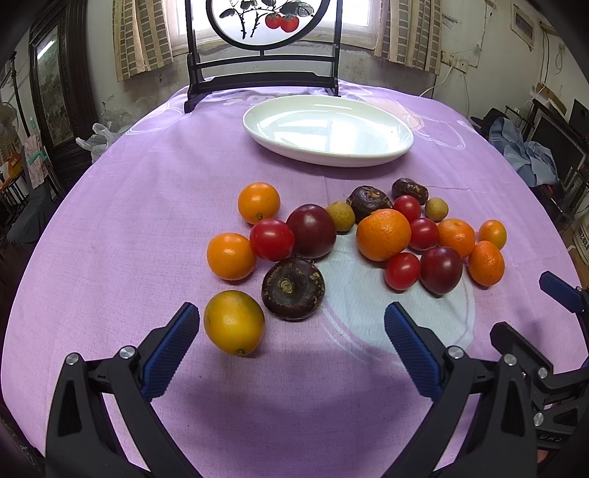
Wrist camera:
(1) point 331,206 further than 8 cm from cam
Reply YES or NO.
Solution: YES
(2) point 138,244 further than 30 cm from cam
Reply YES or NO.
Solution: NO
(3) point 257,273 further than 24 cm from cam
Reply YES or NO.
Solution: NO
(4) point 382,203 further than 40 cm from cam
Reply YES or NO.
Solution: NO
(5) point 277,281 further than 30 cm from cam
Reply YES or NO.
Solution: NO
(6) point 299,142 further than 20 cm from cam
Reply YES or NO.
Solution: YES
